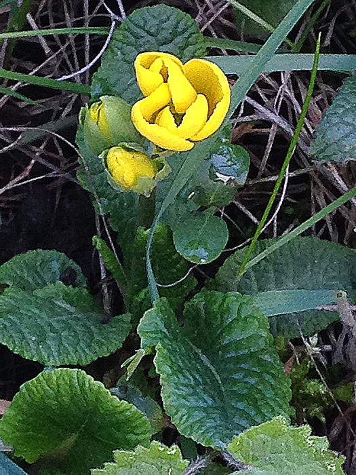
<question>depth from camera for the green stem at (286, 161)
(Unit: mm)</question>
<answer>280 mm</answer>
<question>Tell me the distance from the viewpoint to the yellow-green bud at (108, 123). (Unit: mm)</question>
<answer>272 mm</answer>
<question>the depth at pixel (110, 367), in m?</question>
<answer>0.327 m</answer>
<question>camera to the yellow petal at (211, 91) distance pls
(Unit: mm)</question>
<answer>262 mm</answer>
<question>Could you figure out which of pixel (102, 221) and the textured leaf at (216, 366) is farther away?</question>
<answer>Pixel (102, 221)</answer>
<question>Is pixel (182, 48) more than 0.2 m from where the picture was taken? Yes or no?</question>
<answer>Yes</answer>
